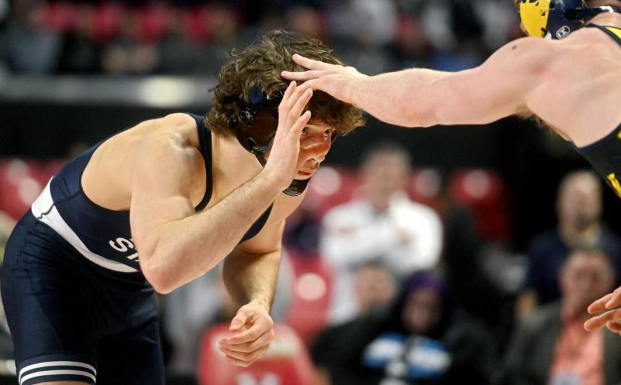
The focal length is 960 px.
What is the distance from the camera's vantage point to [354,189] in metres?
11.6

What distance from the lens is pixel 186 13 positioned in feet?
47.1

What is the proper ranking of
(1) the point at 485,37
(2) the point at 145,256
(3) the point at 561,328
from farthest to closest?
(1) the point at 485,37, (3) the point at 561,328, (2) the point at 145,256

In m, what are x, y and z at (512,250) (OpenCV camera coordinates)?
(2.54, 0.74, 12.07)

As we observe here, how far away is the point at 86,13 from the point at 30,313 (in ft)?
33.2

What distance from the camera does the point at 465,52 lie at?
14078mm

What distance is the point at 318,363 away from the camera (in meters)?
7.98

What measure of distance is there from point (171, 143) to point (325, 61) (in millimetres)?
802

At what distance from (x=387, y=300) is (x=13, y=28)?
7.18 m

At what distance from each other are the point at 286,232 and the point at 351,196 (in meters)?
1.75

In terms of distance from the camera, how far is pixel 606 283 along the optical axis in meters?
7.10

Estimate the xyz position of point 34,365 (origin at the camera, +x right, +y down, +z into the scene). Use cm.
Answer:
(-121, 76, 419)

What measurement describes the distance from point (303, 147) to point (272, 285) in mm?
925

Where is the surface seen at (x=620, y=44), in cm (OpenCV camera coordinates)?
(114, -55, 352)

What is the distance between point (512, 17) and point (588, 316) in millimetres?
9172

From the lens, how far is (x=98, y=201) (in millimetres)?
4445

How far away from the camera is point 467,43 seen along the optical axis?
14.5m

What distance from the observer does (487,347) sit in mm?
7566

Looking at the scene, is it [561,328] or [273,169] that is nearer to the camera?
[273,169]

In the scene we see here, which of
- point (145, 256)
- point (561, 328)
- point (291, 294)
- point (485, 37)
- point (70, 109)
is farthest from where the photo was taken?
point (485, 37)

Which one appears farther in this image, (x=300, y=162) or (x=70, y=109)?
(x=70, y=109)

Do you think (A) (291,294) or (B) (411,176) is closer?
(A) (291,294)

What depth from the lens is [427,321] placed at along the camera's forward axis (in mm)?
7633
